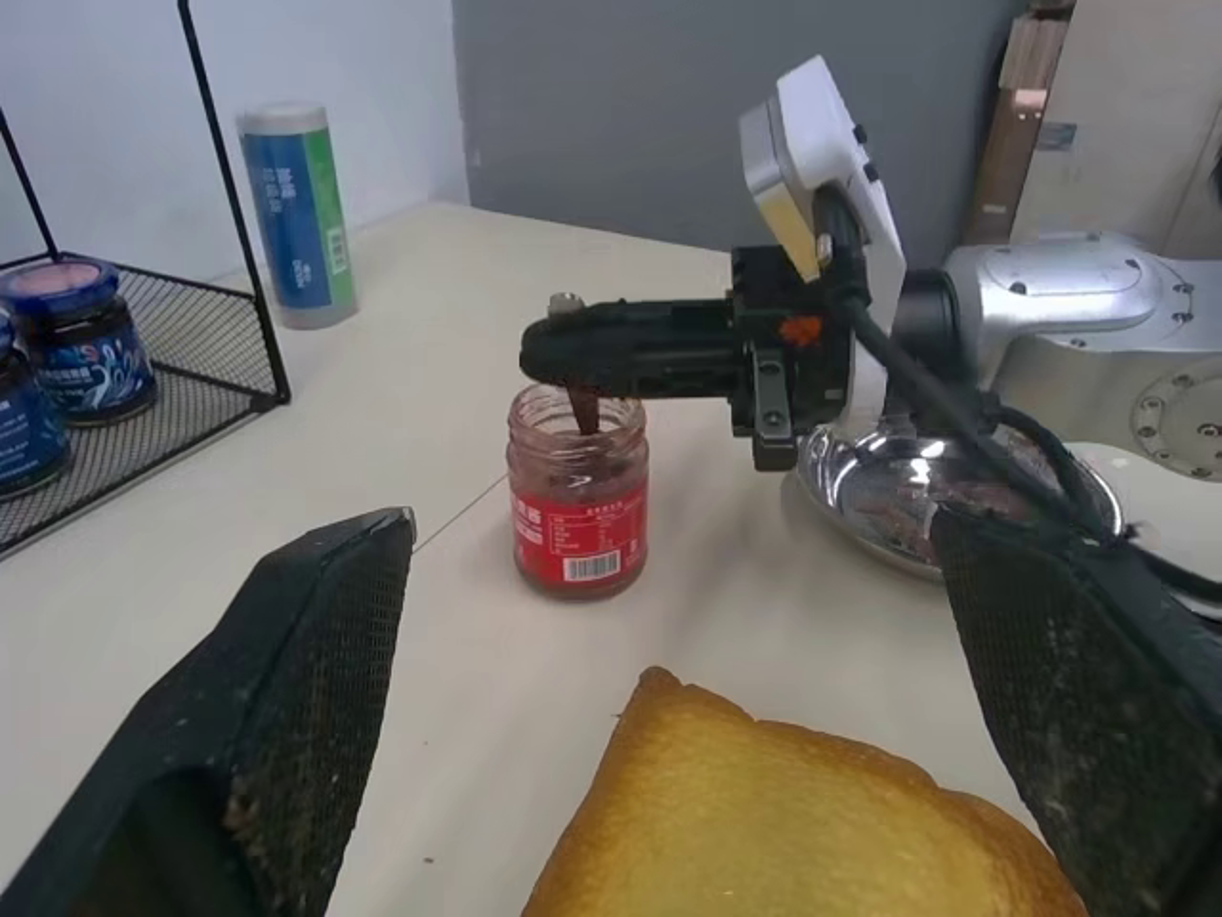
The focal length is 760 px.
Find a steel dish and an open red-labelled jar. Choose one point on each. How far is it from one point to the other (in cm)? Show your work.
Steel dish: pixel (898, 516), depth ≈ 34.1 cm
Open red-labelled jar: pixel (581, 501), depth ≈ 29.4 cm
Gap across the image ≈ 14.2 cm
Depth gap = 34.1 - 29.4 = 4.7 cm
Distance = √(gap across the image² + depth gap²) = √(14.2² + 4.7²) = 15.0 cm
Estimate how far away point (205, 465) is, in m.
0.41
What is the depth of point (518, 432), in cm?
28.5
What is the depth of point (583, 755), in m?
0.26
